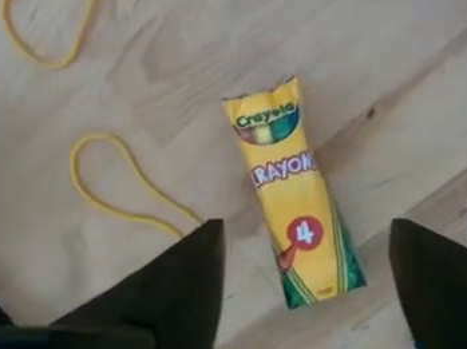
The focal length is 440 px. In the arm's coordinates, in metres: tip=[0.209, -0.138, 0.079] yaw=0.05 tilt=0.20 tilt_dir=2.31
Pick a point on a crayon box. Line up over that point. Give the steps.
Crayon box: pixel (291, 193)
Where the gripper would land: (313, 172)
Offset right in the image ≈ -0.009 m
Offset up in the image ≈ -0.009 m
Image right, in the arm's axes = (cos(yaw), sin(yaw)) = (cos(0.05), sin(0.05)) = (0.999, 0.050)
Image up, in the arm's axes = (-sin(yaw), cos(yaw)) = (-0.050, 0.999)
Move = offset right × image right + offset up × image up = -0.009 × (0.999, 0.050) + (-0.009) × (-0.050, 0.999) = (-0.009, -0.009) m
New position = tip + move = (0.209, -0.138) + (-0.009, -0.009) = (0.200, -0.147) m
Length of the move = √((-0.009)² + (-0.009)²) = 0.013 m
Already lined up (within 0.02 m)? 0.013 < 0.02, so yes
